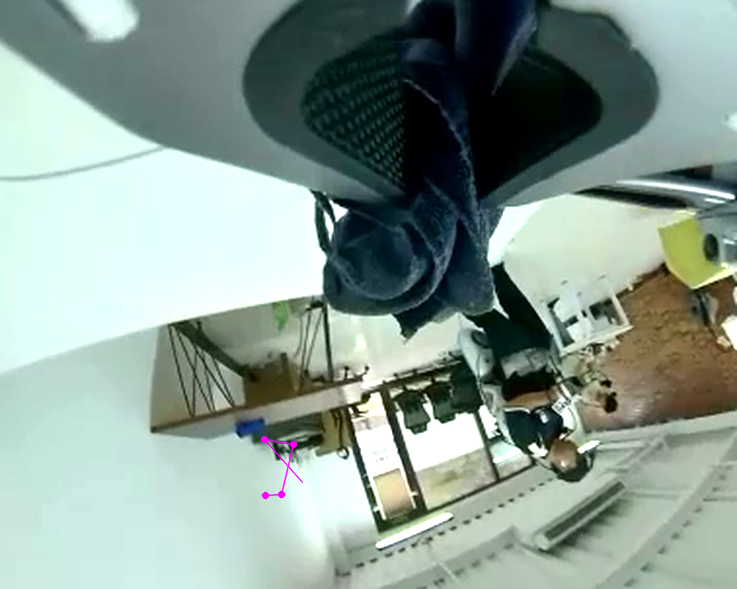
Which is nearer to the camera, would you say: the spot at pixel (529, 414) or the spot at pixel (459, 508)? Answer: The spot at pixel (529, 414) is the nearer one.
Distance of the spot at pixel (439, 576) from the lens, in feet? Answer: It's roughly 8.0 feet from the lens.
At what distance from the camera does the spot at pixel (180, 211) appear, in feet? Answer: Depth: 0.9 feet.
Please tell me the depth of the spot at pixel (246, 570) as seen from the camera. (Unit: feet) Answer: About 4.3 feet.
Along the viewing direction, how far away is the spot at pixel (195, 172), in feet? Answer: It's roughly 0.8 feet from the lens.
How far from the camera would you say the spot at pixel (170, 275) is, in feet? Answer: Roughly 1.2 feet from the viewpoint.
